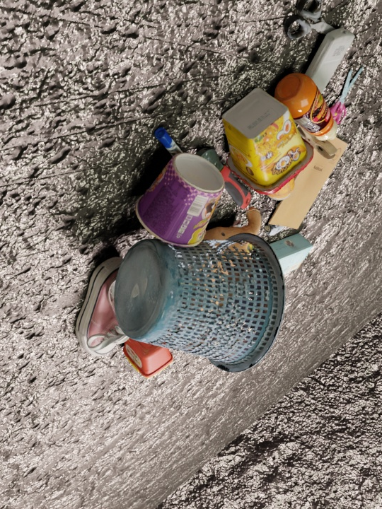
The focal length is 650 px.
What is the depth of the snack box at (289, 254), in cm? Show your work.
Endpoints: (278, 260), (312, 244)
Physical size ≈ 8.7 cm
Apparent size = √((312 - 278)² + (260 - 244)²) = 38 px
Distance = focal length · physical size / apparent size = 650 · 8.7 / 38 = 148.8 cm
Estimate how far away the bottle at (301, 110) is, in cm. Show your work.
Endpoints: (284, 76), (334, 136)
Physical size ≈ 12.2 cm
Apparent size = √((334 - 284)² + (136 - 76)²) = 78 px
Distance = focal length · physical size / apparent size = 650 · 12.2 / 78 = 101.7 cm
